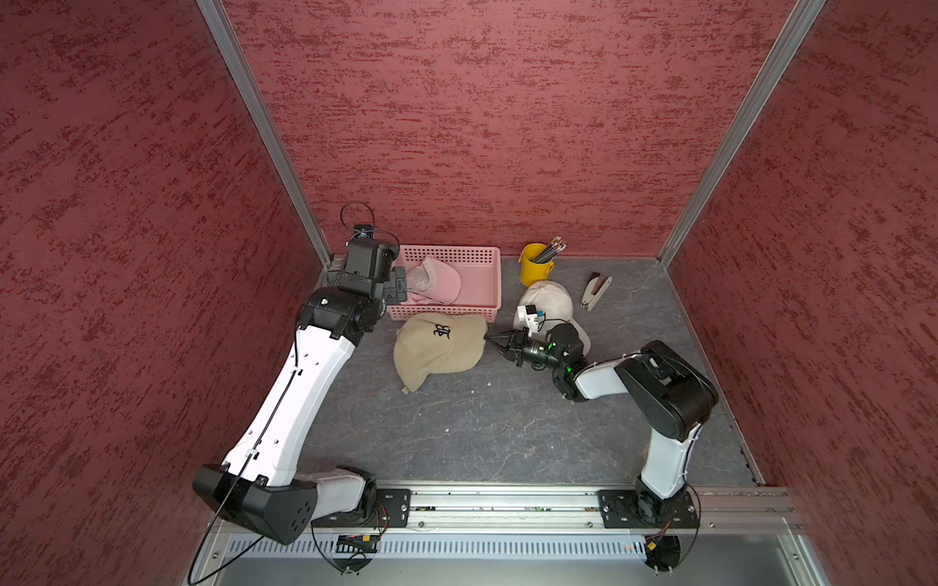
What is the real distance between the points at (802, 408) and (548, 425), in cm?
53.2
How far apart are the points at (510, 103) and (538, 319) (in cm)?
53.2
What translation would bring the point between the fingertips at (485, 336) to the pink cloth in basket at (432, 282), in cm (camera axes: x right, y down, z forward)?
-16.7, -13.7, 27.1
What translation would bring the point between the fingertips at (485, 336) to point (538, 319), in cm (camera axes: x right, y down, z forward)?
12.9, -4.0, 0.4
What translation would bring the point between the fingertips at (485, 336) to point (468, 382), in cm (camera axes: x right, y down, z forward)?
-4.3, 13.2, 7.7
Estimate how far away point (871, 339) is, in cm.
61.3
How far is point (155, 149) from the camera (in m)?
0.61
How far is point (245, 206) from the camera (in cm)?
84.6
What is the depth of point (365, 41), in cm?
76.7
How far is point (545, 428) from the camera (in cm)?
86.9
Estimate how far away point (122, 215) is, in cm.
55.4
